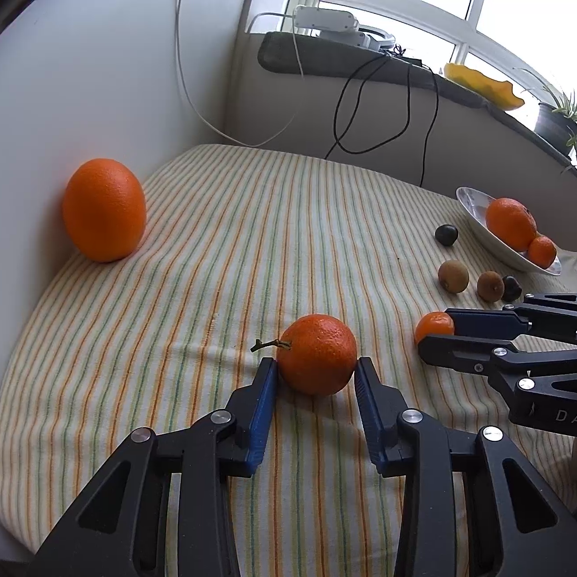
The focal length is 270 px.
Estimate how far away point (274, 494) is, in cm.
8.7
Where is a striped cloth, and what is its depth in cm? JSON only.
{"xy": [233, 248], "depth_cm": 18.3}
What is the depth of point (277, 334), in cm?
14.2
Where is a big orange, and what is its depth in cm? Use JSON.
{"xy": [104, 209], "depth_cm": 12.5}
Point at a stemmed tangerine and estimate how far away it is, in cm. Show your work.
Pixel: (320, 354)
Opposite edges: (284, 381), (340, 320)
Span in pixels = √((340 − 284)² + (381 − 320)²) = 83 px
Actual span ≈ 3.6 cm
Distance = focal length × actual span ÷ span in pixels = 270 × 3.6 ÷ 83 = 11.7 cm
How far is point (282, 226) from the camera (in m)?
0.213
